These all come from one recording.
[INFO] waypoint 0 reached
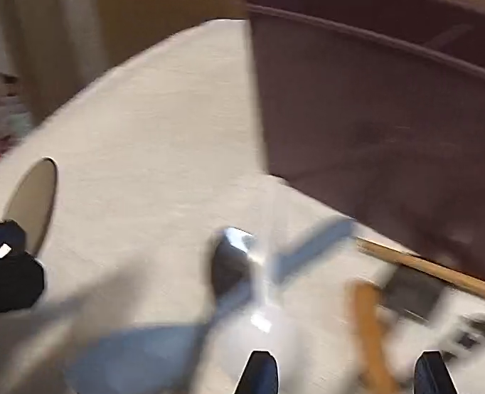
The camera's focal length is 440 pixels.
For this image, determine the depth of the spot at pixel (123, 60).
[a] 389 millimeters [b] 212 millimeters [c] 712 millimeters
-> c
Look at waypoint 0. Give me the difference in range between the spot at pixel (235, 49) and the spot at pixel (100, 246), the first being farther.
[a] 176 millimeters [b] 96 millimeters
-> a
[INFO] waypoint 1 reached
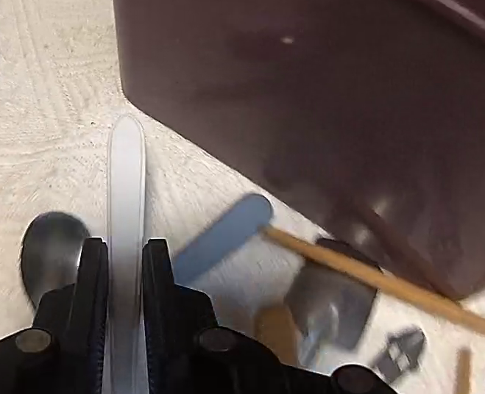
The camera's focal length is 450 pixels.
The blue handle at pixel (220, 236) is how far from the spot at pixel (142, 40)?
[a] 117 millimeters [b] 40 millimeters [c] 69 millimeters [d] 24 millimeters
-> c
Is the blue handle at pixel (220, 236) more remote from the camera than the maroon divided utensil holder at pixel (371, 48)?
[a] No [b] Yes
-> b
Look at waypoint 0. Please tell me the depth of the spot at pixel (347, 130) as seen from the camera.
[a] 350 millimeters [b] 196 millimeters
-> b
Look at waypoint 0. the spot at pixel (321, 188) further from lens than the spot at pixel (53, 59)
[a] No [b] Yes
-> a
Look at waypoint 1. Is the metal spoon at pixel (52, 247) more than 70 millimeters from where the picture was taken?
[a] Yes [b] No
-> a
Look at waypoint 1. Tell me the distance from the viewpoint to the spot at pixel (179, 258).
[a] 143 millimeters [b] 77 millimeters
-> a
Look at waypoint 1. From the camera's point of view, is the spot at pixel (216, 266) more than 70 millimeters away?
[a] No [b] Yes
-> b
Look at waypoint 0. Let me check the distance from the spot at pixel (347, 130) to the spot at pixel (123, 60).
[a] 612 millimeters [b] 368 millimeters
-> a
